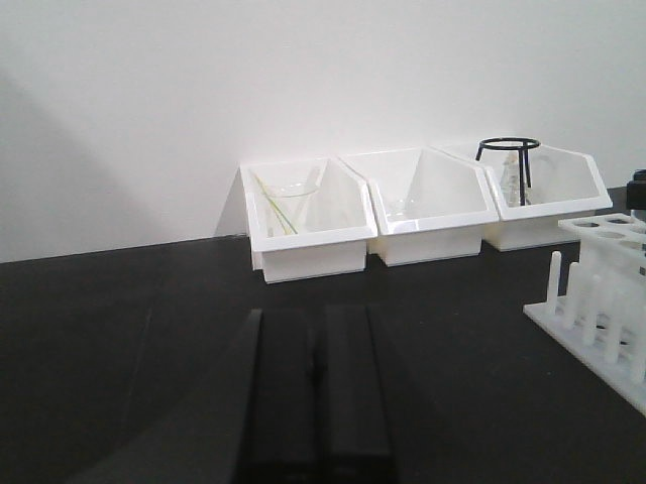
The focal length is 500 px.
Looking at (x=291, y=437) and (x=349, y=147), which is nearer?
(x=291, y=437)

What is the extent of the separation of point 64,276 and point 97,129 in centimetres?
21.8

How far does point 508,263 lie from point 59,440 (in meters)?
0.52

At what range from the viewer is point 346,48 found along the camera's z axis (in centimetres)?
76.5

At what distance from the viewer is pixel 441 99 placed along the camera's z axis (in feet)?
2.68

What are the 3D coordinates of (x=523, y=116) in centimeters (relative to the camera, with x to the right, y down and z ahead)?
(36.2, -17.8, 85.4)

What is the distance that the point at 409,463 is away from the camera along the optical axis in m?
0.07

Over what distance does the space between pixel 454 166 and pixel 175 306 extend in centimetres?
42.5

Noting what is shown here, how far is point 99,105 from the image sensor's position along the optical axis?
2.382 feet

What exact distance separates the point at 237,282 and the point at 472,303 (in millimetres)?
286

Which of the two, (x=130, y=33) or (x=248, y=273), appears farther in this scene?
(x=130, y=33)

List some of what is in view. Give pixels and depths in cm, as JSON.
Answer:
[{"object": "rack", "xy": [597, 292], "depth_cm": 43.5}]

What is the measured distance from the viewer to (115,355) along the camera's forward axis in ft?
1.62

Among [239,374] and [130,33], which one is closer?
[239,374]

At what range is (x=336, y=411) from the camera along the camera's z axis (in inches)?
3.11

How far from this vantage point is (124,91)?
0.73m

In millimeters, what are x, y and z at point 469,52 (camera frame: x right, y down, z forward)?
(254, -269, 802)

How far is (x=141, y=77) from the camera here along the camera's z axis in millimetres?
725
